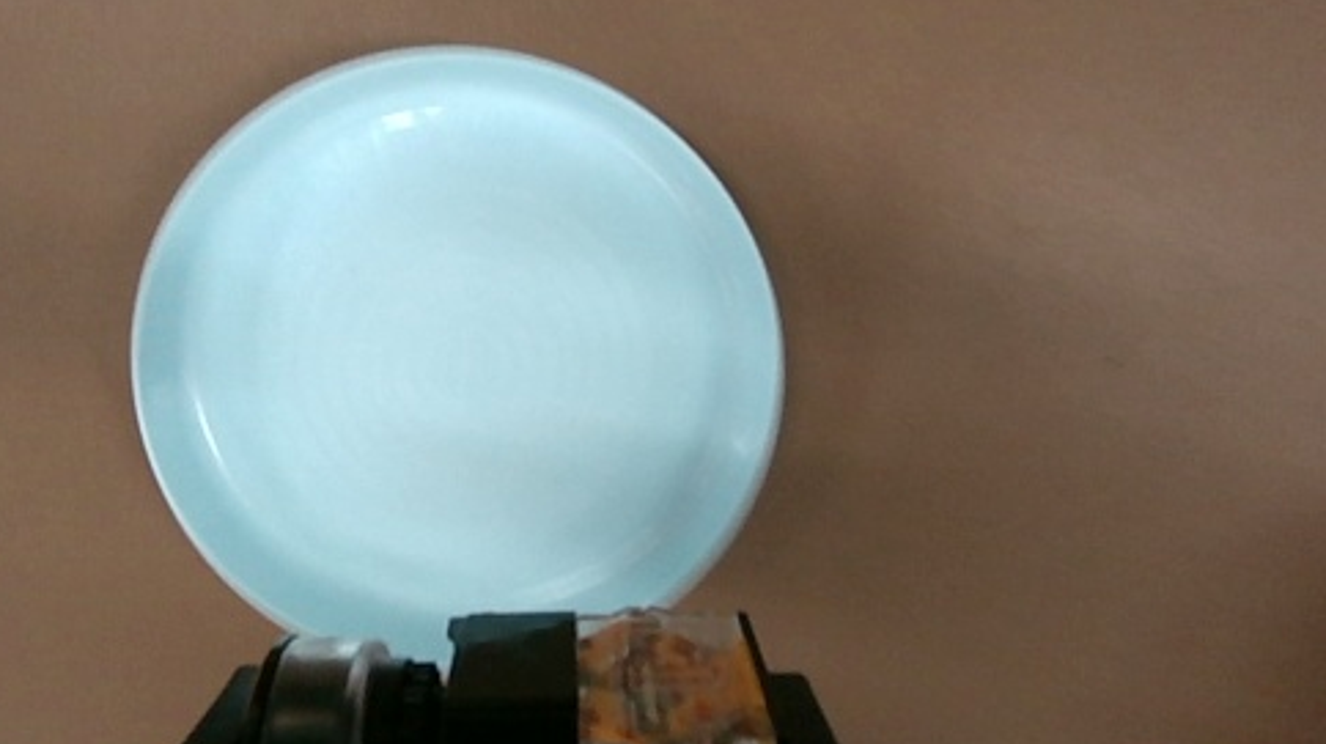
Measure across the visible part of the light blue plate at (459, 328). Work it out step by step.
Real size ≈ 18.3 cm
Opposite edges: (142, 421), (763, 270)
Size in the image = √((763 - 142)² + (421 - 270)²) = 639 px
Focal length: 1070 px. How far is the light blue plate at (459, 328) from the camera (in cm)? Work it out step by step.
Distance = focal length · real size / size in the image = 1070 · 18.3 / 639 = 30.6 cm
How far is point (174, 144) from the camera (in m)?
0.303
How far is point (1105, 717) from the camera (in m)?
0.367
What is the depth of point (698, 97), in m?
0.309
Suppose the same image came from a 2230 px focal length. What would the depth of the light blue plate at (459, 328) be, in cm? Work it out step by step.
Distance = focal length · real size / size in the image = 2230 · 18.3 / 639 = 63.9 cm
